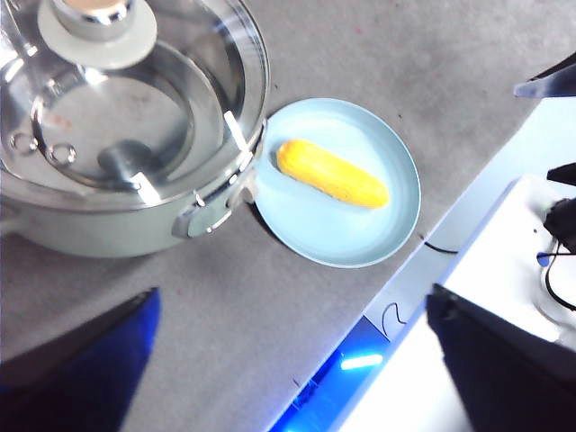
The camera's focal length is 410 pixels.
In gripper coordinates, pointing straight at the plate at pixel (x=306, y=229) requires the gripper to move down.
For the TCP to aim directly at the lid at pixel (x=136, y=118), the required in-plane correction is 0.15 meters left and 0.02 meters up.
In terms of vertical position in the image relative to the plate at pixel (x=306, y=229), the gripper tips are further down.
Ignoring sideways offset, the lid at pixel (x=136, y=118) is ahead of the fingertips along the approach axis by 0.27 meters.
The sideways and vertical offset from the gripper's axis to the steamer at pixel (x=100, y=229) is 0.13 meters left and 0.04 meters down.
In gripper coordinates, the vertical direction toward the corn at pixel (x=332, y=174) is down.
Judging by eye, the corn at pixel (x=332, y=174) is 0.43 meters from the camera.
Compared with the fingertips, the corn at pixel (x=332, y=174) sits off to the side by 0.04 meters right.
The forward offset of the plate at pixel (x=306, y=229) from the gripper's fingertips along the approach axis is 0.29 meters.
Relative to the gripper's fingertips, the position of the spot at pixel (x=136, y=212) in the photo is higher.
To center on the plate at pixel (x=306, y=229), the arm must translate right.
